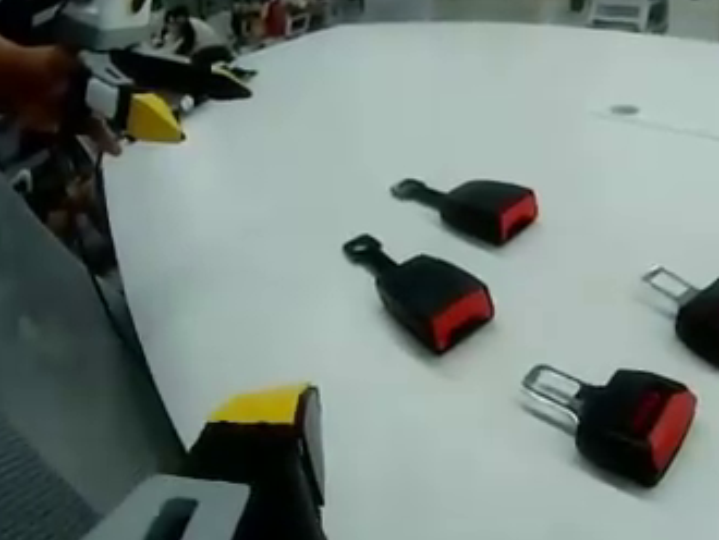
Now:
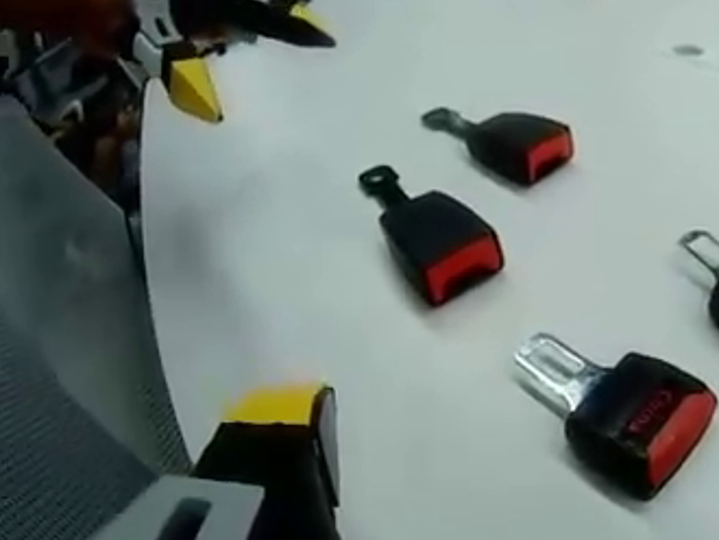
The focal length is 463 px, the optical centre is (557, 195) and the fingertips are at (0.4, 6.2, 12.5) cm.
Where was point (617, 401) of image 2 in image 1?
[616, 407]
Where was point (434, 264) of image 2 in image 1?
[436, 316]
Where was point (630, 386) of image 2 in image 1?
[625, 394]
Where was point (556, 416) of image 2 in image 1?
[564, 432]
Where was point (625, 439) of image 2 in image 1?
[628, 436]
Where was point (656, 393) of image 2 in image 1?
[648, 395]
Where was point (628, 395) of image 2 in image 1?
[624, 400]
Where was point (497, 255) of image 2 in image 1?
[489, 306]
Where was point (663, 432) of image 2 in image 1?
[658, 426]
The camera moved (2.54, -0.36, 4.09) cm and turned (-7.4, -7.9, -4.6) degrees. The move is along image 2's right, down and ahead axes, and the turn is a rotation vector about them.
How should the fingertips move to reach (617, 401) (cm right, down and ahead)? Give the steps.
In image 1: (616, 407)
Lens distortion: too large to triangulate
Depth by eye ≈ 16.6 cm
Right of the camera ≈ 2.3 cm
Down from the camera ≈ 8.0 cm
Offset = (right, down, depth) - fingertips = (2.3, 8.0, 16.6) - (0.4, 6.2, 12.5) = (1.9, 1.8, 4.1) cm
Would closing now pinch that exact spot? no
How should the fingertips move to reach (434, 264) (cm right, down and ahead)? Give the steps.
In image 1: (436, 316)
Lens distortion: small
Without the rotation = (436, 316) rotated by (7.4, 7.9, 4.6) degrees = (498, 245)
Parallax in x = 498 - 434 = 64 px
Pixels from centre = 498 - 557 = -59 px
Depth = (focal length × move right - pixels from centre × move ahead) / parallax = (463 × 2.54 - (-59) × 4.09) / 64 = (1176.02 - (-241.31)) / 64 = 1417.33 / 64 = 22.1 cm
Right of the camera ≈ -6.1 cm
Down from the camera ≈ 3.4 cm
Offset = (right, down, depth) - fingertips = (-6.1, 3.4, 22.1) - (0.4, 6.2, 12.5) = (-6.5, -2.8, 9.6) cm
Would closing now pinch that exact spot? no
